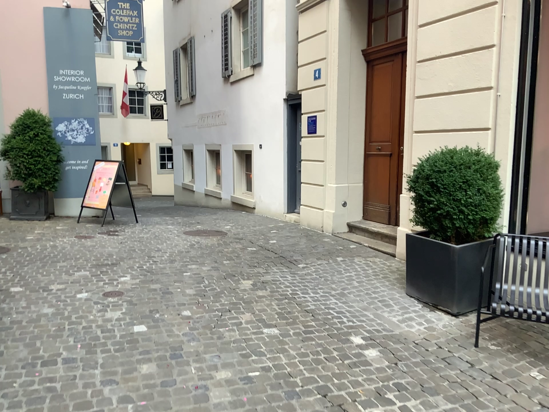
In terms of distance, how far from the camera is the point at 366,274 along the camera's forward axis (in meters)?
4.89

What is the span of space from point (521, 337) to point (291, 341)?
177 centimetres

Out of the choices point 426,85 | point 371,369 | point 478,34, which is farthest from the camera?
point 426,85

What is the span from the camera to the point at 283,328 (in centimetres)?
341

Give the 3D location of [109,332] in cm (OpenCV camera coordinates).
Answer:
(-110, 87, 314)

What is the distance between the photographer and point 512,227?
14.1 ft

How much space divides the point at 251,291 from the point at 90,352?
162 centimetres

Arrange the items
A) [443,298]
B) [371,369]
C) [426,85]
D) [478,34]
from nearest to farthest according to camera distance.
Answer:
[371,369] < [443,298] < [478,34] < [426,85]

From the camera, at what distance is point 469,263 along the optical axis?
3.81m

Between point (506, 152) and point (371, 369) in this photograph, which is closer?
point (371, 369)

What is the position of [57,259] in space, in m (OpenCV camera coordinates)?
(-2.22, 0.56, 4.79)

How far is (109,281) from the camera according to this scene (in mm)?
4184

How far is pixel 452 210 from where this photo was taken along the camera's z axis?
3.84 metres

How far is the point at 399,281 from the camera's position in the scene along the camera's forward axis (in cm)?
472

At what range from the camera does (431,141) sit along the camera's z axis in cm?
489

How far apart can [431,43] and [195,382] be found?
4.11 meters

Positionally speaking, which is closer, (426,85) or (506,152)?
(506,152)

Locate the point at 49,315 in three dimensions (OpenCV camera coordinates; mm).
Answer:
(-1607, 795, 3330)

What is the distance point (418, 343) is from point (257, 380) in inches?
52.2

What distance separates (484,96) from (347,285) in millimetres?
2218

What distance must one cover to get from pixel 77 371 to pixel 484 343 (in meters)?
2.78

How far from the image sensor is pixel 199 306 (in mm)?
3721
